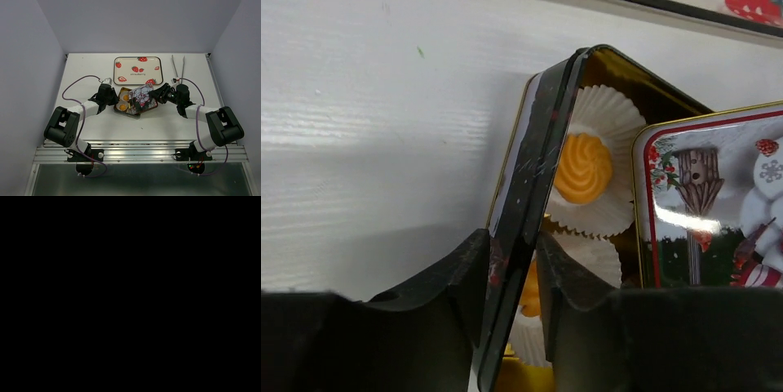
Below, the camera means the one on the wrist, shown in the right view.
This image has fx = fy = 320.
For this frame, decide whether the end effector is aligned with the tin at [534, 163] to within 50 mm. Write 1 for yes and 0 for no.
1

